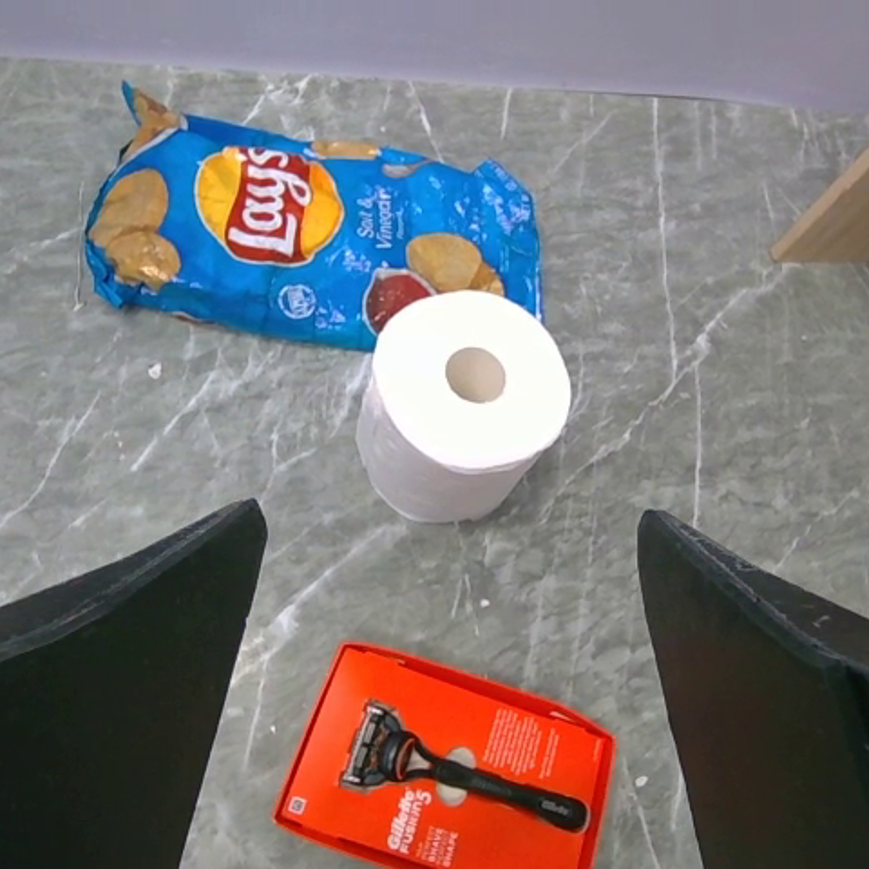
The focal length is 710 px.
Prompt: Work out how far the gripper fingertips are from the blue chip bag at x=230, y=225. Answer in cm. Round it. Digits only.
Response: 38

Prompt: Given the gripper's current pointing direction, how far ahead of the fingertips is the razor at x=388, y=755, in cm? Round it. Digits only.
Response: 3

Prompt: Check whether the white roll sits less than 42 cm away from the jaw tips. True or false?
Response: True.

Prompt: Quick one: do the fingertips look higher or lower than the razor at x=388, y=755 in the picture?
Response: Higher.

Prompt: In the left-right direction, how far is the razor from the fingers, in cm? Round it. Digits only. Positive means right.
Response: -4

